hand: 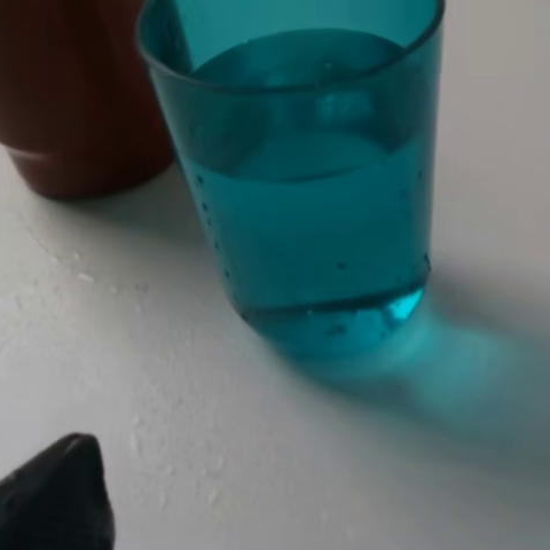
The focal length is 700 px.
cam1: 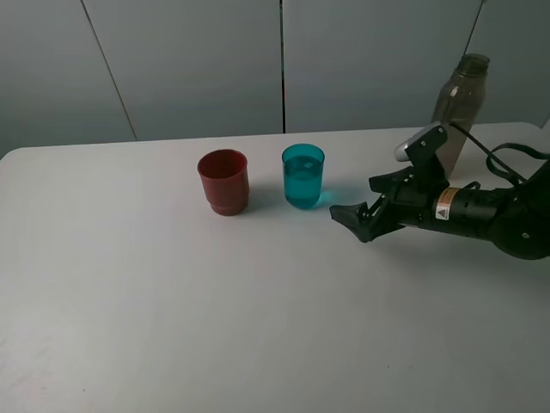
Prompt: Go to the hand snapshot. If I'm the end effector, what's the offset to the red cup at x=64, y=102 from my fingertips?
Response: 4 inches to the left, 1 inch up, 6 inches forward

